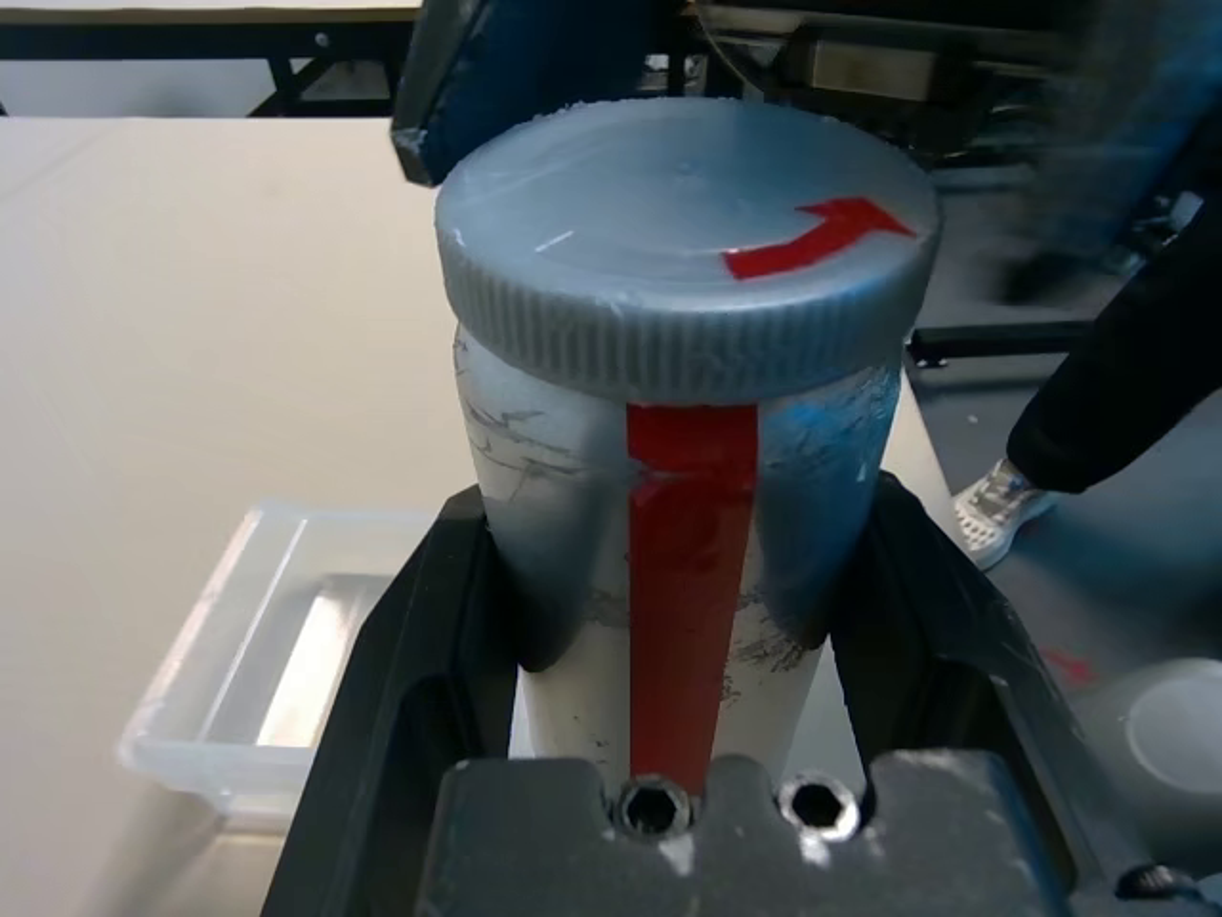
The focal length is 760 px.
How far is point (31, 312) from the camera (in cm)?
41.7
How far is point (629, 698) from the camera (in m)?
0.101
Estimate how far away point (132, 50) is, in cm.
108.8
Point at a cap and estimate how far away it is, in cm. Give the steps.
Position in the image: (646, 249)
Endpoints: (440, 251), (934, 251)
Apparent size = 934 − 440 = 494 px
Real size ≈ 4.6 cm
Depth = focal length × real size / apparent size = 760 × 4.6 / 494 = 7.1 cm
